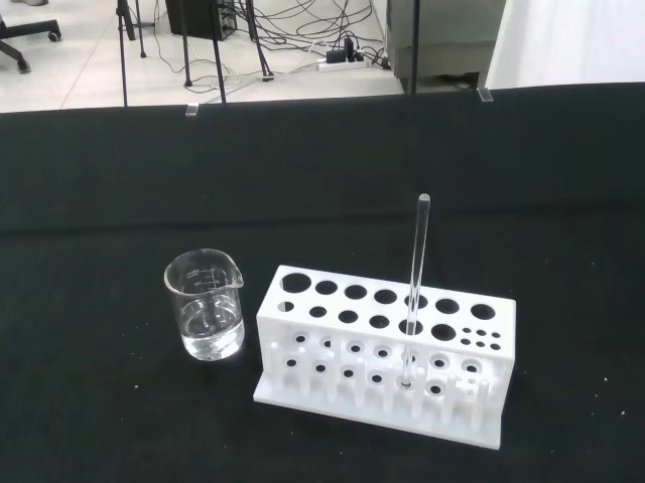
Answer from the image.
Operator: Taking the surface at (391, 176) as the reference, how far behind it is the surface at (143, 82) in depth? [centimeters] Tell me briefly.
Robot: 192.9 centimeters, approximately.
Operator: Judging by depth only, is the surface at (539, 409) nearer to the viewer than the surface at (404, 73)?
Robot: yes
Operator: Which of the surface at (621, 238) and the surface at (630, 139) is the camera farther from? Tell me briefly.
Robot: The surface at (630, 139) sits farther back.
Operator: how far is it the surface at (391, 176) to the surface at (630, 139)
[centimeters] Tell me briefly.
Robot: The distance is about 37.4 centimeters.
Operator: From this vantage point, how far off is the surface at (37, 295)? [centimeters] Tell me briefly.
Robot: Estimated at 71.3 centimeters.
